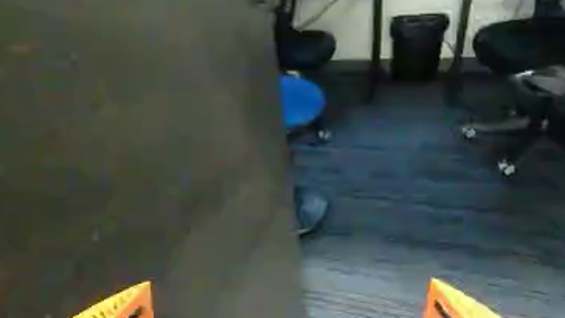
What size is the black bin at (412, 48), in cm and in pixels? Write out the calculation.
Actual size ≈ 30.8 cm
Edge pixels: (393, 48), (440, 48)
Size in pixels = 440 − 393 = 47 px
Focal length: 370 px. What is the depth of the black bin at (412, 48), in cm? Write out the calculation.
Depth = focal length × actual size ÷ size in pixels = 370 × 30.8 ÷ 47 = 242.5 cm
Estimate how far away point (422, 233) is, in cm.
145.3
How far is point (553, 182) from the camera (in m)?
1.595
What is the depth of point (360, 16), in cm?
272.9
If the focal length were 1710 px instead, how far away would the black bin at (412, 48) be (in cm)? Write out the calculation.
Depth = focal length × actual size ÷ size in pixels = 1710 × 30.8 ÷ 47 = 1120.6 cm
